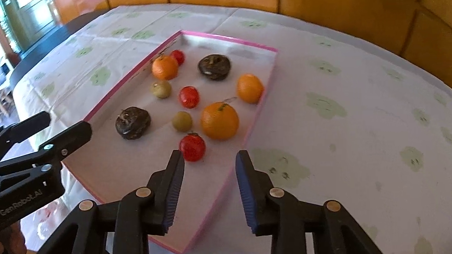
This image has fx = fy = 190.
<question>If a person looks straight into the lens, is the smaller orange at pixel x=249, y=86 on their left side relative to the dark wrinkled fruit at pixel x=133, y=120?
A. no B. yes</question>
<answer>B. yes</answer>
<question>Would a block dropped immediately to the image-right of the dark wrinkled fruit at pixel x=133, y=120 crowd the space between the dark wrinkled fruit at pixel x=133, y=120 and the smaller orange at pixel x=249, y=86?
A. yes B. no</question>
<answer>A. yes</answer>
<question>If y increases upward from the bottom of the image, is the y of the red tomato at pixel x=191, y=146 minus the y of the smaller orange at pixel x=249, y=86 negative or positive?
A. positive B. negative</question>
<answer>B. negative</answer>
